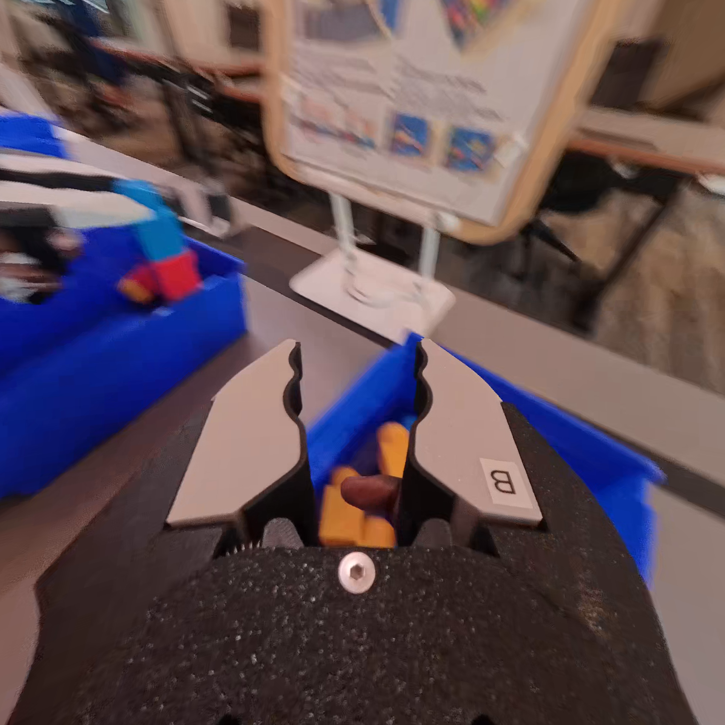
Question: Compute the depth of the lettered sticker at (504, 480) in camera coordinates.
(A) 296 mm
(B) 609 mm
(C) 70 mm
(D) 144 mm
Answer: (C)

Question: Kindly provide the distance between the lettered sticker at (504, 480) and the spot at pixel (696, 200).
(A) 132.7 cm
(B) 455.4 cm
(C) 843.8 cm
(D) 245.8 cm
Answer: (B)

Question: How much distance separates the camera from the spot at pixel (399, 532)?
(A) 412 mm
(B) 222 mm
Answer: (B)

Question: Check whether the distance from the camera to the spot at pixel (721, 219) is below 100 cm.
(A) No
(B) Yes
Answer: (A)

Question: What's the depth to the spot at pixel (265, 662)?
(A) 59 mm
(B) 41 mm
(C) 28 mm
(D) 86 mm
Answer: (B)

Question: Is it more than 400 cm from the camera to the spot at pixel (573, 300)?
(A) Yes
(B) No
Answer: (B)

